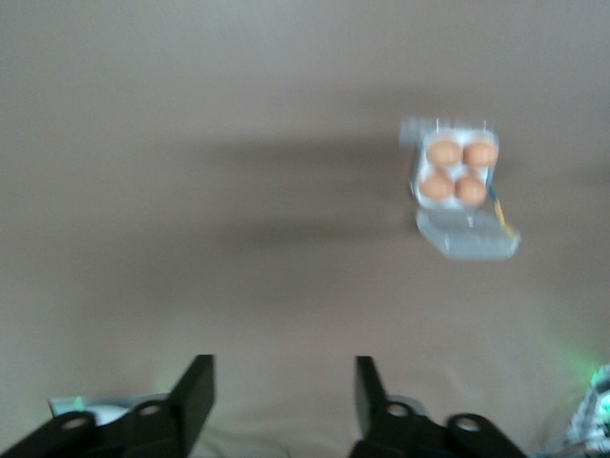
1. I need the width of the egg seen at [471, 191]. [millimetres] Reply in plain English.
The real-world width of the egg seen at [471, 191] is close to 39 mm.
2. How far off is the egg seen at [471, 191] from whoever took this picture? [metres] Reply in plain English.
The camera sees the egg seen at [471, 191] at a depth of 0.478 m.
